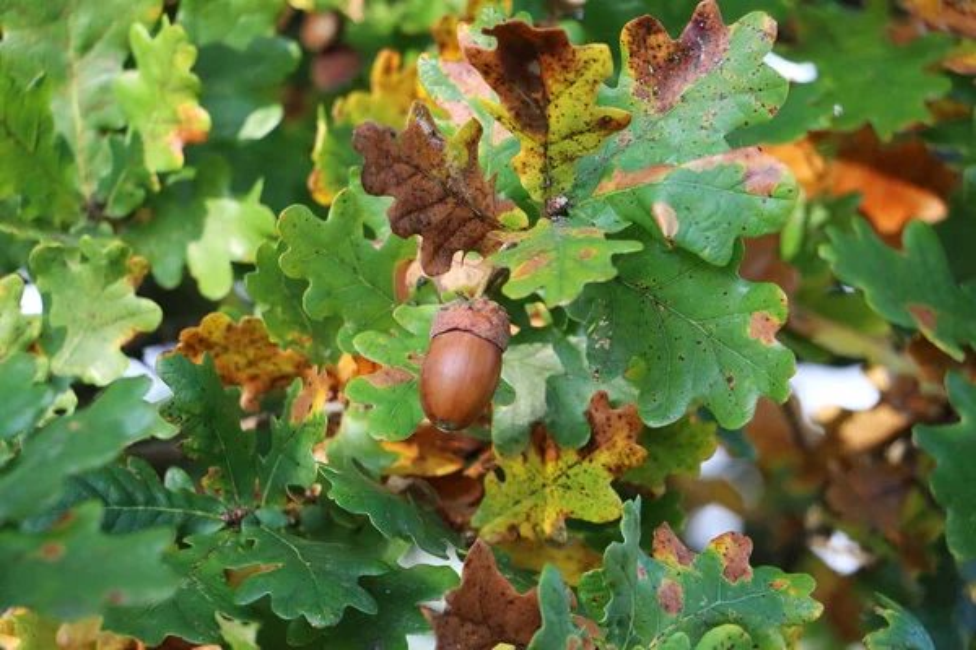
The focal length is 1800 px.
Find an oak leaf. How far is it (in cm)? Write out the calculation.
Pixel: (547, 101)
Endpoints: (518, 20), (575, 181)
Size in the image = sqrt((575 - 518)^2 + (181 - 20)^2) = 171 px
Physical size: about 3.7 cm
Depth = focal length * physical size / size in the image = 1800 * 3.7 / 171 = 38.9 cm
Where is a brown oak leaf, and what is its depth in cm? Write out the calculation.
Pixel: (435, 187)
Endpoints: (373, 122), (493, 251)
Size in the image = sqrt((493 - 373)^2 + (251 - 122)^2) = 176 px
Physical size: about 3.8 cm
Depth = focal length * physical size / size in the image = 1800 * 3.8 / 176 = 38.9 cm
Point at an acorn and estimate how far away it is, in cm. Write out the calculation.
Pixel: (462, 363)
Endpoints: (441, 429), (483, 298)
Size in the image = sqrt((483 - 441)^2 + (429 - 298)^2) = 138 px
Physical size: about 2.9 cm
Depth = focal length * physical size / size in the image = 1800 * 2.9 / 138 = 37.8 cm
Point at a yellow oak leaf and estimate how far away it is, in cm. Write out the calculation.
Pixel: (562, 478)
Endpoints: (479, 533), (643, 424)
Size in the image = sqrt((643 - 479)^2 + (533 - 424)^2) = 197 px
Physical size: about 4.7 cm
Depth = focal length * physical size / size in the image = 1800 * 4.7 / 197 = 42.9 cm
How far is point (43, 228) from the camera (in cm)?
48.4
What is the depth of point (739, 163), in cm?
39.0
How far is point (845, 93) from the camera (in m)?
0.562
